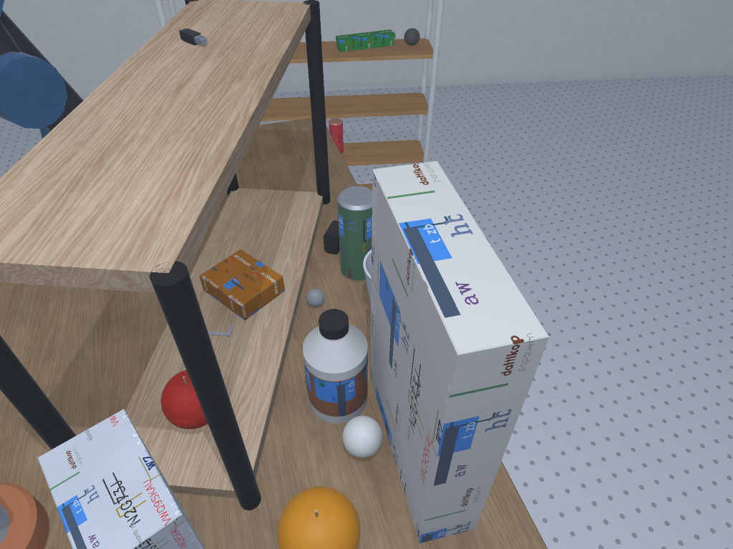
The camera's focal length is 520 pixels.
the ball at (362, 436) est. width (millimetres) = 41
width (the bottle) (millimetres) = 65
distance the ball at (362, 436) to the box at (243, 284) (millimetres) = 268
